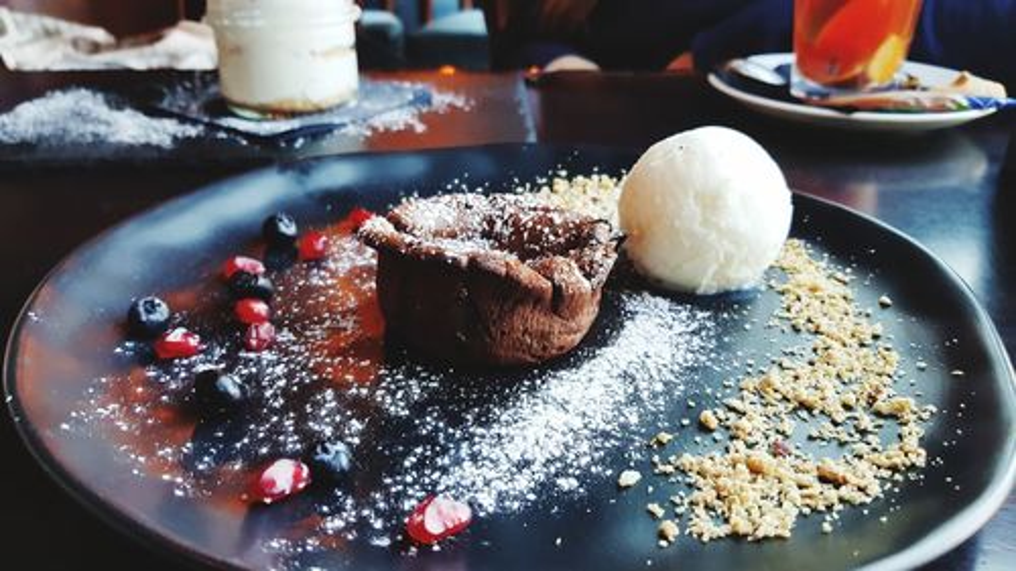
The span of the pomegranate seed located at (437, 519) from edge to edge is 0.4 inches.
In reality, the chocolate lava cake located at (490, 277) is 2.6 inches wide.
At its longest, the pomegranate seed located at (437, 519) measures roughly 0.6 inches.
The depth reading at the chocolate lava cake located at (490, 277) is 16.6 inches.
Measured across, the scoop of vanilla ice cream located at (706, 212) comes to 2.1 inches.
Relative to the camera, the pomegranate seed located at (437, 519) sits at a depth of 14.2 inches.
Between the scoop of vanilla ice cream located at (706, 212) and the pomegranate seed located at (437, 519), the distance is 6.4 inches.
